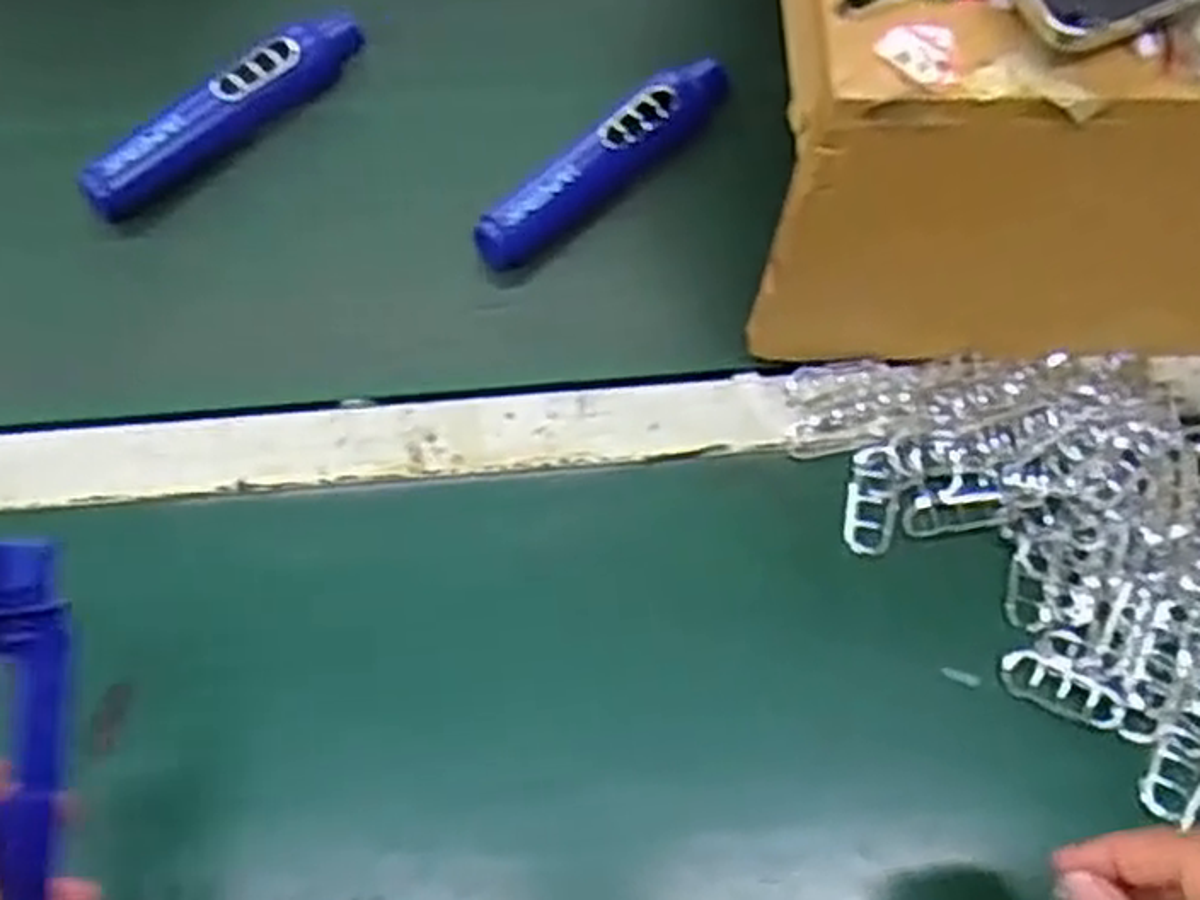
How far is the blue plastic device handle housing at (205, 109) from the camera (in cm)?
64.5
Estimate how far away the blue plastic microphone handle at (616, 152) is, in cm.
64.5
